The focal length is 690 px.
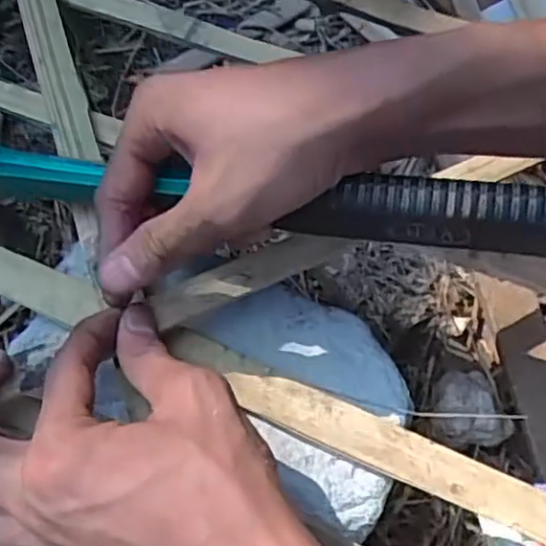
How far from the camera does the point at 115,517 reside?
226mm

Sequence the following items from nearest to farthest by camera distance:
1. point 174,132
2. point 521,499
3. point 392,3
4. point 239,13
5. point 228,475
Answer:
point 228,475, point 174,132, point 521,499, point 392,3, point 239,13

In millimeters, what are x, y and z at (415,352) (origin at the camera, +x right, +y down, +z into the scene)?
(91, 51, 440)

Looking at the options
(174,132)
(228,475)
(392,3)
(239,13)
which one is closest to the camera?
(228,475)

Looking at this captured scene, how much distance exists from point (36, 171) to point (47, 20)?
122 mm

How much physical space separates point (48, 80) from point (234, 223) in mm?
178

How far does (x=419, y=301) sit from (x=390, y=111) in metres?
0.223

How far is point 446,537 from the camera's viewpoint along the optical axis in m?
0.377

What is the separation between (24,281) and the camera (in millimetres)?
336

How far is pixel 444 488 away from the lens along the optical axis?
0.310m

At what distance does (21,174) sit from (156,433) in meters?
0.152

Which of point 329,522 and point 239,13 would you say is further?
point 239,13

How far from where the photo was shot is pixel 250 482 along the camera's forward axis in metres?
0.234

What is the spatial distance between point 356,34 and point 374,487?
369 mm

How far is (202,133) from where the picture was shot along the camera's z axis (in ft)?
0.848

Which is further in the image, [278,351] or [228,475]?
[278,351]

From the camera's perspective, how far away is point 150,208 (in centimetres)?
30.4

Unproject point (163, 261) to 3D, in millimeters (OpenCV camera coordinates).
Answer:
(-45, -5, 278)

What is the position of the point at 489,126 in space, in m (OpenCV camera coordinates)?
(0.085, -0.058, 0.272)

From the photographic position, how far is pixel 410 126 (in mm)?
261

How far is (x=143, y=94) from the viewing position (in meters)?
0.280

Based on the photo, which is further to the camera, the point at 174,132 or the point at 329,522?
the point at 329,522

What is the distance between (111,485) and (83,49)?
0.369 meters
